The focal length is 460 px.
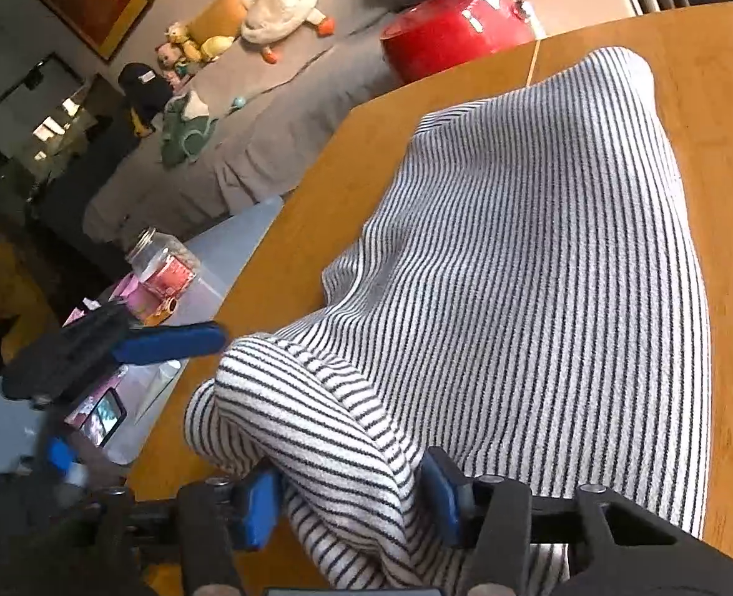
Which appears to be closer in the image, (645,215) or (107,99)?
(645,215)

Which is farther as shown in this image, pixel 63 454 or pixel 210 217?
pixel 210 217

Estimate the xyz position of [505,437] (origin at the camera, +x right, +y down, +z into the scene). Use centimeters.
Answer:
(4.6, 4.5, 14.3)

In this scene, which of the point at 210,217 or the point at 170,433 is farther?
the point at 210,217

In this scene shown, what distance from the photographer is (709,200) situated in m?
0.184

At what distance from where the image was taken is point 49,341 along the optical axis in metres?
0.218

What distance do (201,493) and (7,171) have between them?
3.664m

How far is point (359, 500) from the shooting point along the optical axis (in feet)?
0.363

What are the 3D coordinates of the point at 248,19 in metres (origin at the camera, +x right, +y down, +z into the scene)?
(-0.471, -1.166, 1.638)

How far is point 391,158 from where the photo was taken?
0.417 m

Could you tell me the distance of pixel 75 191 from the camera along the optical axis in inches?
90.54

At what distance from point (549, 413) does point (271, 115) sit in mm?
1417

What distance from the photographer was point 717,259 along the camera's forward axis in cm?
16.5

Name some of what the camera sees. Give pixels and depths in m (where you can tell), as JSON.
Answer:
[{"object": "striped garment", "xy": [524, 276], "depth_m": 0.183}, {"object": "red pot", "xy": [456, 32], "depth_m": 0.629}, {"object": "glass jar", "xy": [159, 260]}]

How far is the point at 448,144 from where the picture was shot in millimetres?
284

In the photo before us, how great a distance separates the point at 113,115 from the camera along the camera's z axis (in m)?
2.558

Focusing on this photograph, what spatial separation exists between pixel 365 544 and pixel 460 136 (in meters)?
0.242

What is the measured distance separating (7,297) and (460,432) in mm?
2881
